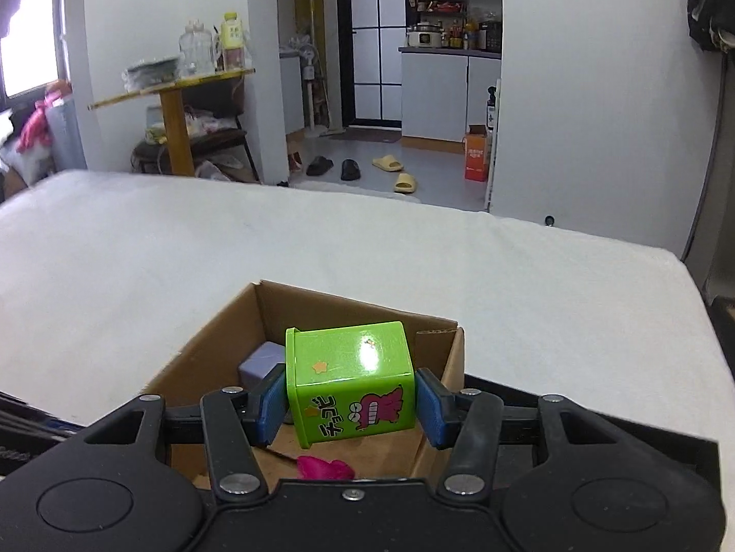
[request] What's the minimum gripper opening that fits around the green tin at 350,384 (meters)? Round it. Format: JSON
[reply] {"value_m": 0.04}
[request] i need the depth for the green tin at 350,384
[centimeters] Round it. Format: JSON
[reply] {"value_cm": 12}
